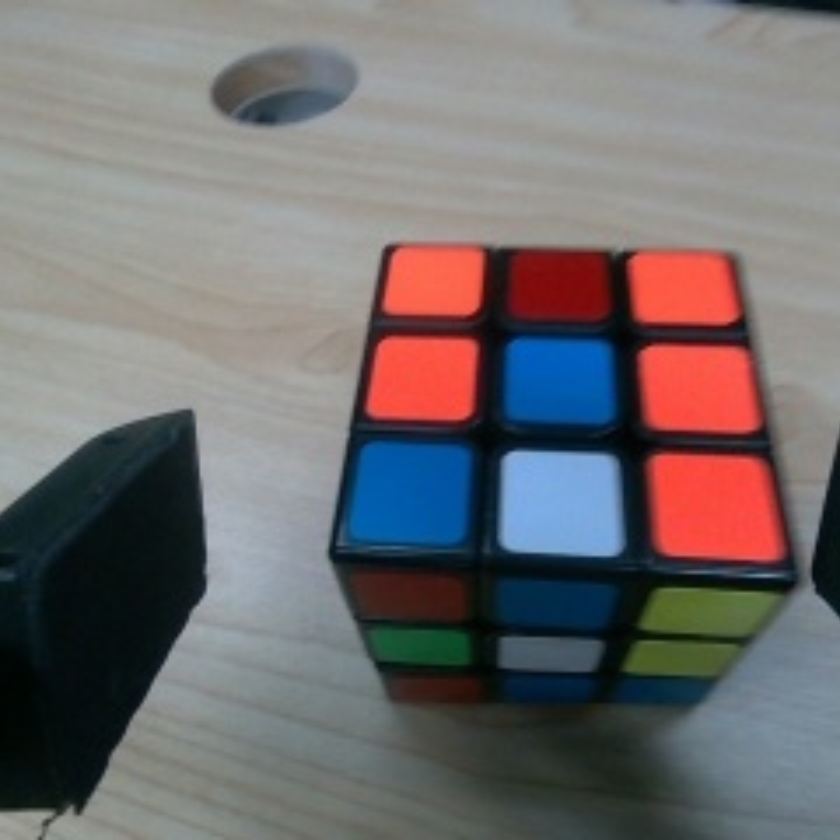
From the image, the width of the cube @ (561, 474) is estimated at 4.9 centimetres.
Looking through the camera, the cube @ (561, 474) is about 8.0 centimetres away.
